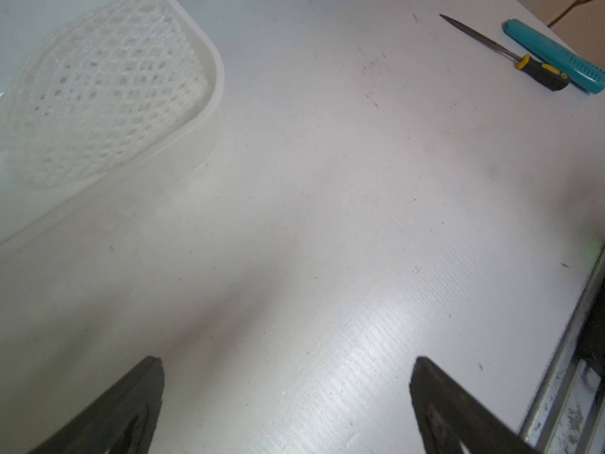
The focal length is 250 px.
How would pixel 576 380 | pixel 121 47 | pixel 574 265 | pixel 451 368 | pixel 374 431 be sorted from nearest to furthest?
pixel 121 47
pixel 374 431
pixel 451 368
pixel 576 380
pixel 574 265

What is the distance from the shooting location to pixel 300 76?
0.850 feet

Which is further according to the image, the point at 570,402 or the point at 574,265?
the point at 574,265

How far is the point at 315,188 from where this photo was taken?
0.755 ft

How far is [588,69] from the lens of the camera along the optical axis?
0.339 m

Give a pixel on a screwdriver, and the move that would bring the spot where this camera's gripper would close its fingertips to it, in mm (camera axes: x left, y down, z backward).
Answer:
(539, 70), offset (-294, -229, -232)

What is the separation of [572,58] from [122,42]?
0.496 meters

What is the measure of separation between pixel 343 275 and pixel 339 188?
74 mm

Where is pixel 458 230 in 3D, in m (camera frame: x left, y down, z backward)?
(-0.147, 0.003, -0.252)

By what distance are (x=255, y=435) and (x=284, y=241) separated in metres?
0.129

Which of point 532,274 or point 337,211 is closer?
point 337,211

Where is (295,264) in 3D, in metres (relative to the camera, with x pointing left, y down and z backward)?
(0.007, 0.029, -0.208)

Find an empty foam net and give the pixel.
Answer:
(102, 99)

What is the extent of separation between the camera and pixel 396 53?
0.297 metres

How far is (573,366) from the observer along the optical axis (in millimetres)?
240

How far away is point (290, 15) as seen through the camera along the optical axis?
27.7 centimetres

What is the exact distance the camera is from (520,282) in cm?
25.2

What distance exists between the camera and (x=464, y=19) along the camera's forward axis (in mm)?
339

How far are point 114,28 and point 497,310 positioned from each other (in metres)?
0.355
